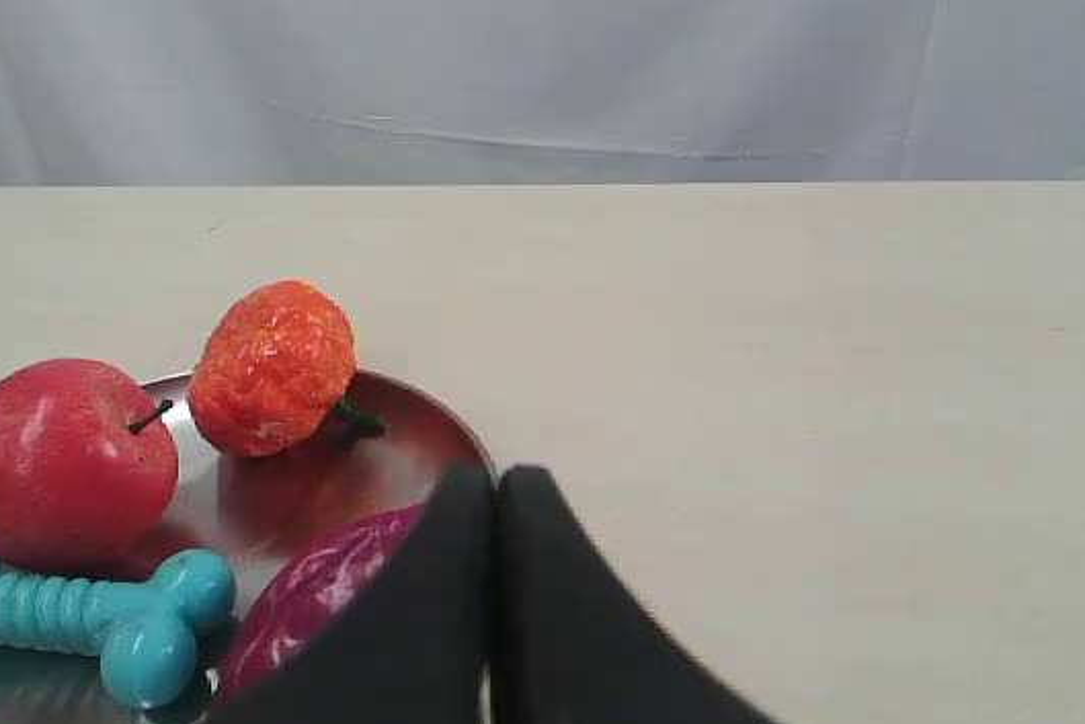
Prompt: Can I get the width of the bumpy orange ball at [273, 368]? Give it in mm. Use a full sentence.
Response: Measured across, the bumpy orange ball at [273, 368] comes to 64mm.

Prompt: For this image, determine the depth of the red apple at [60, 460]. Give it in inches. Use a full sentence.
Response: From where the picture was taken, the red apple at [60, 460] is about 14.8in away.

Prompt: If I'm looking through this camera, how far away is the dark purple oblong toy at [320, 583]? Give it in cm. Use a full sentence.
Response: From where the picture was taken, the dark purple oblong toy at [320, 583] is about 34.1cm away.

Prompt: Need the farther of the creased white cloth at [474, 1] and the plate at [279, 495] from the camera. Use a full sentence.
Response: Depth comparison of the creased white cloth at [474, 1] and the plate at [279, 495]: the farther is the creased white cloth.

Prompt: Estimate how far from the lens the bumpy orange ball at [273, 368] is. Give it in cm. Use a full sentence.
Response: The distance between the lens and the bumpy orange ball at [273, 368] is 42.5cm.

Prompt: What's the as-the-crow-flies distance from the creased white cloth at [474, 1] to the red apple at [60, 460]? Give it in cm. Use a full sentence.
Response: The vector from the creased white cloth at [474, 1] to the red apple at [60, 460] has a length of 67.5cm.

